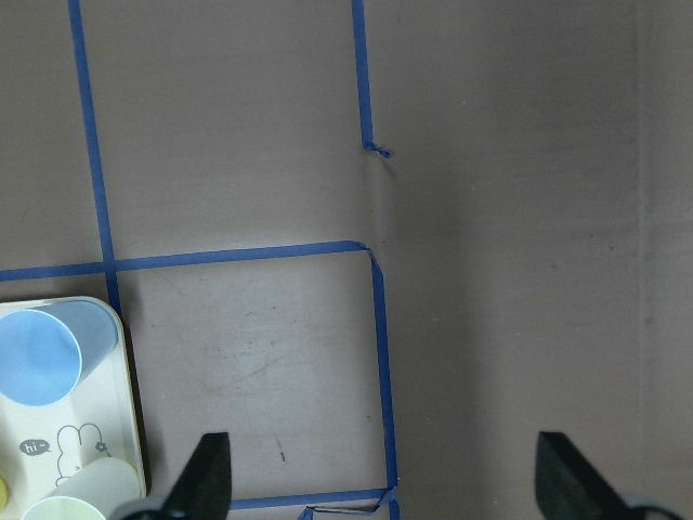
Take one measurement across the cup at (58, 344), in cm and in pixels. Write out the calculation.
Real span ≈ 7.7 cm
Edges: (58, 302), (58, 400)
Span in pixels = 400 − 302 = 98 px
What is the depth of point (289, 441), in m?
0.474
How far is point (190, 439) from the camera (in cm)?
47.4
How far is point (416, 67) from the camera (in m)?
0.432
